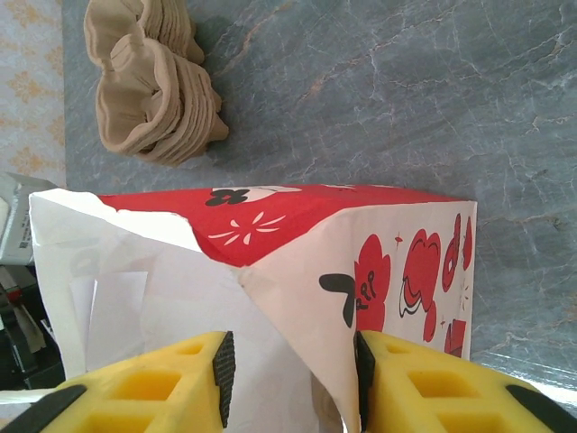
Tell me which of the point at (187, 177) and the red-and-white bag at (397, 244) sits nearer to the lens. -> the red-and-white bag at (397, 244)
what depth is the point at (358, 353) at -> 8.7 cm
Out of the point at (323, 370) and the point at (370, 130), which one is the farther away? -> the point at (370, 130)
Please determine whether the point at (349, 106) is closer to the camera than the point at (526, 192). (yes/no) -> no
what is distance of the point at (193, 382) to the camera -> 6.4 cm
